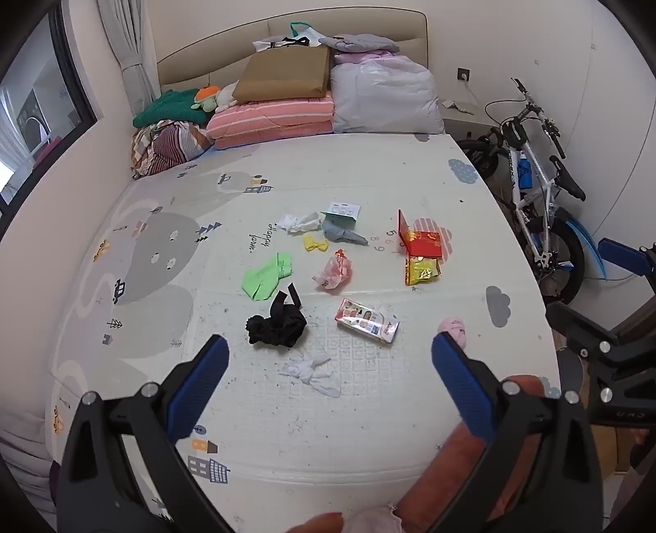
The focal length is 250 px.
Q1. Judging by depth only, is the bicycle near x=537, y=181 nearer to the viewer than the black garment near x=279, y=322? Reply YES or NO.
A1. NO

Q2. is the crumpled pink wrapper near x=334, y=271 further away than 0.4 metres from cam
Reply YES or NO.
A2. YES

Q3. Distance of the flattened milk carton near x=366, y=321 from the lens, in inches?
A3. 18.6 inches

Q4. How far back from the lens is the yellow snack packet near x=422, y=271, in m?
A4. 0.539 metres

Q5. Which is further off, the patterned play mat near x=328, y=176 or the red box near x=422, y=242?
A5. The patterned play mat

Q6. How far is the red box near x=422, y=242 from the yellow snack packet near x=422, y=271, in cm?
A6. 10.6 centimetres

